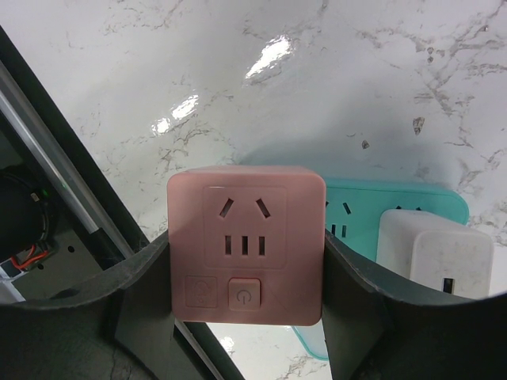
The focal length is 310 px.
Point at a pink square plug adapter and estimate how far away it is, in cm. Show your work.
Pixel: (247, 223)
Edge pixels: (170, 242), (323, 246)
Size in the image = √((323 - 170)² + (246 - 242)²) = 153 px
True size ≈ 5.8 cm
Depth = focal length · true size / size in the image = 310 · 5.8 / 153 = 11.8 cm
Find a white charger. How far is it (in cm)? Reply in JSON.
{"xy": [446, 256], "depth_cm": 12.8}
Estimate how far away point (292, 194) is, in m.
0.114
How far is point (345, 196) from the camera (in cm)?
18.3
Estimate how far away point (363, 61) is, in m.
0.189
